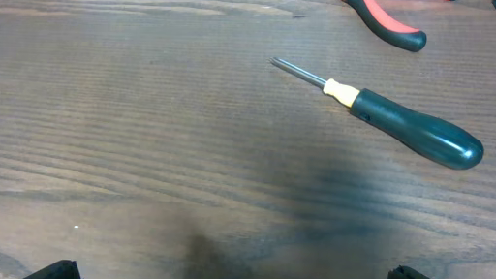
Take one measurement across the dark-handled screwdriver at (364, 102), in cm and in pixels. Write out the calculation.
True size ≈ 15.1 cm
Endpoints: (274, 58), (480, 160)
Size in pixels = √((480 - 274)² + (160 - 58)²) = 230 px
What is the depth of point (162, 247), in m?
0.19
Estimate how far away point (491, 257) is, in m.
0.16
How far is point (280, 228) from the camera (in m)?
0.18
